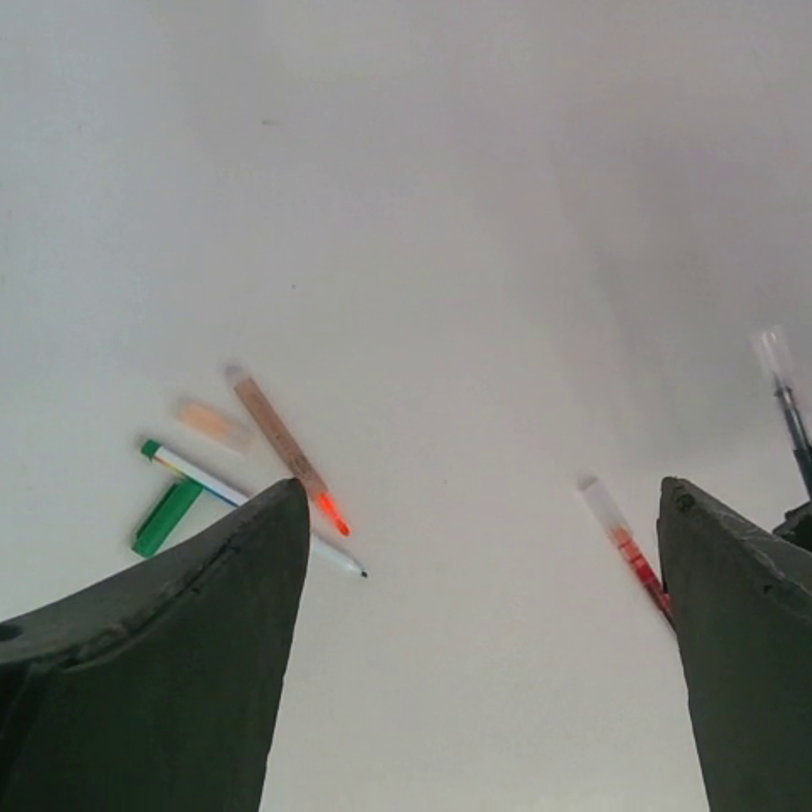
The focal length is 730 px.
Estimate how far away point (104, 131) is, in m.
0.42
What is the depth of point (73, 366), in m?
0.38
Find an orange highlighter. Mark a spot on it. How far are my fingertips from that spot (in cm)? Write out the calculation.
Where the fingertips would meet: pixel (483, 496), depth ~ 14.9 cm
Orange highlighter: pixel (256, 401), depth ~ 39.8 cm
Forward = object depth - fingertip depth = 39.8 - 14.9 = 24.9 cm
Right of the fingertips ~ -12.7 cm
Down from the fingertips ~ -2.2 cm
Distance = sqrt(forward**2 + right**2 + down**2) = sqrt(24.9**2 + (-12.7)**2 + (-2.2)**2) = 28.0 cm
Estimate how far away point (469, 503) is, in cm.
42.5
